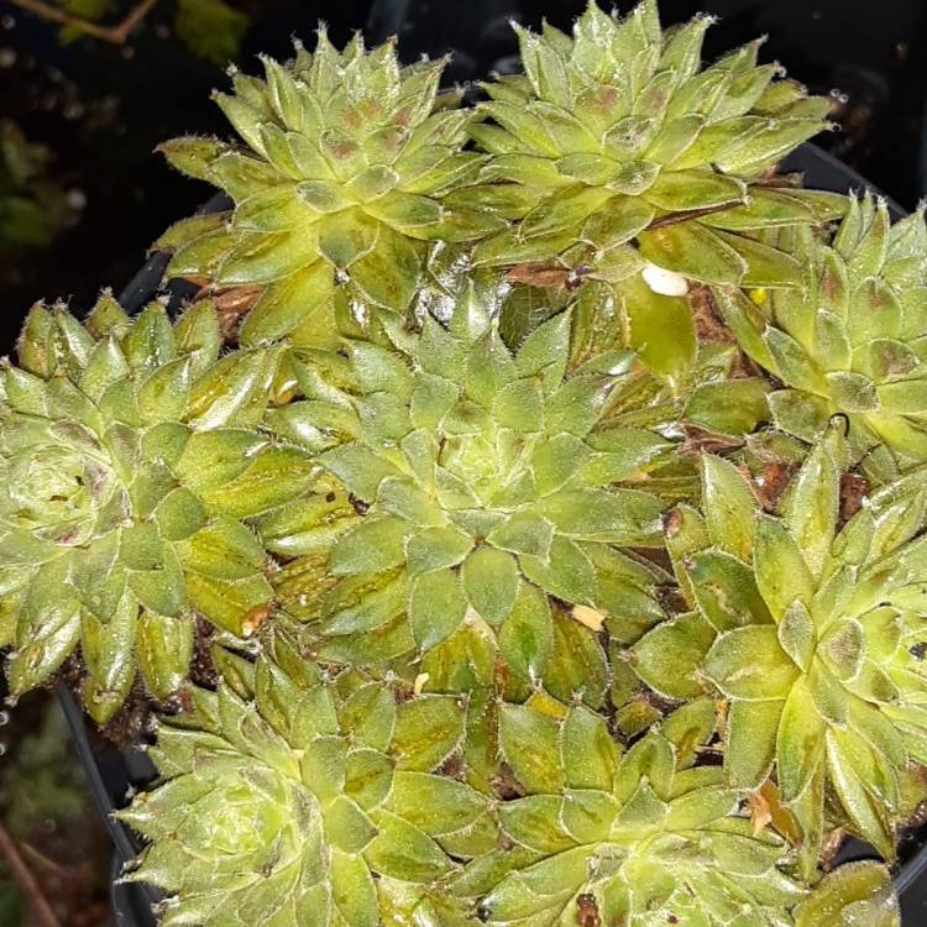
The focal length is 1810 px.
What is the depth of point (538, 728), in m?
0.197
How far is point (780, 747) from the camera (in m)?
0.190
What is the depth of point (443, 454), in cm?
20.1
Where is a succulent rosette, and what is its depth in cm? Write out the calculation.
Position in the image: (466, 495)
Edge pixels: (258, 524), (655, 498)
Apparent span = sqrt((655 - 258)^2 + (524 - 498)^2) = 398 px
Physical span: about 4.4 cm
Distance = focal length * physical span / apparent span = 1810 * 4.4 / 398 = 20.0 cm
